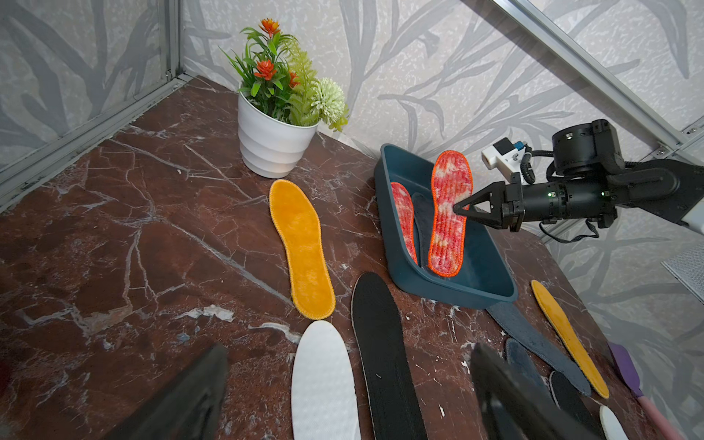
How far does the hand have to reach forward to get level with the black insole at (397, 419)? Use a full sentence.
The gripper's remaining advance to be level with the black insole at (397, 419) is 89 mm.
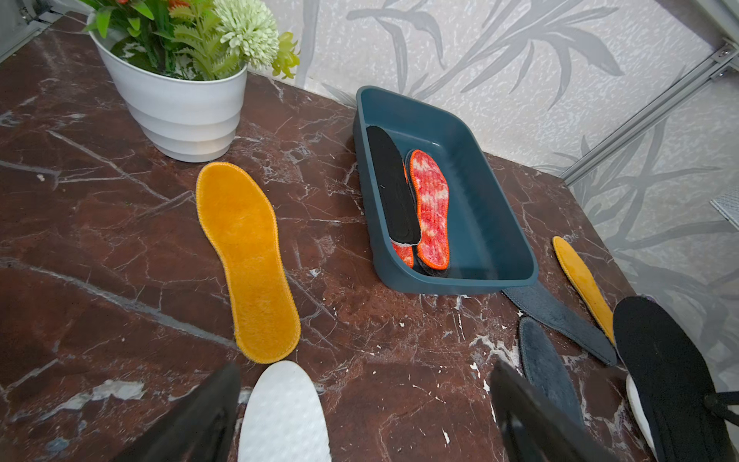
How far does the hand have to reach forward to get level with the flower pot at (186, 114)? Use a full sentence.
The gripper's remaining advance to be level with the flower pot at (186, 114) is 218 mm.
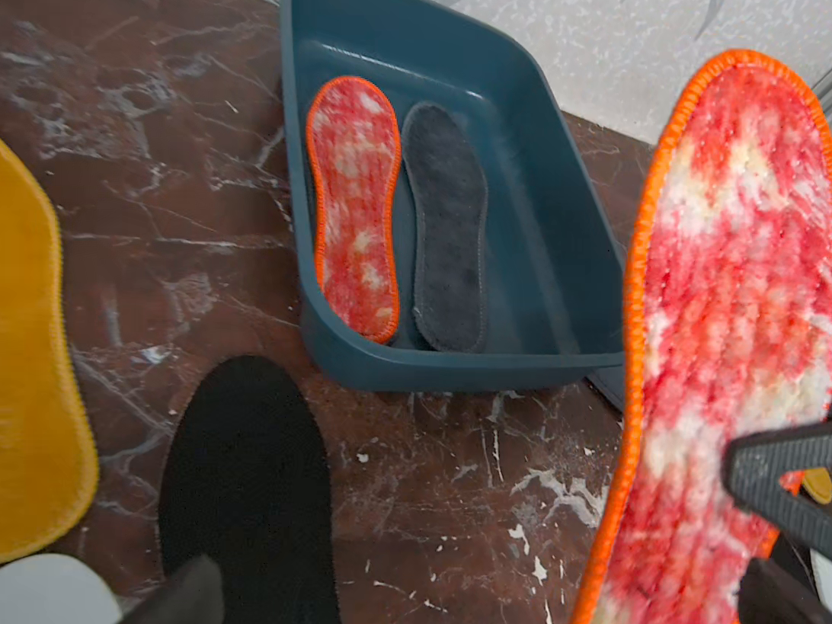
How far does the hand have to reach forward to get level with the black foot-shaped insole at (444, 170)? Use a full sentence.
The gripper's remaining advance to be level with the black foot-shaped insole at (444, 170) is 385 mm.
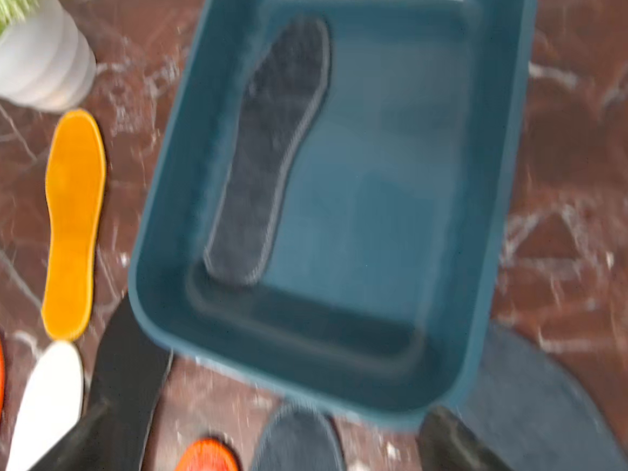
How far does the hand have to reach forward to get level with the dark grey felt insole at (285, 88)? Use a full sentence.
The gripper's remaining advance to be level with the dark grey felt insole at (285, 88) is 294 mm.
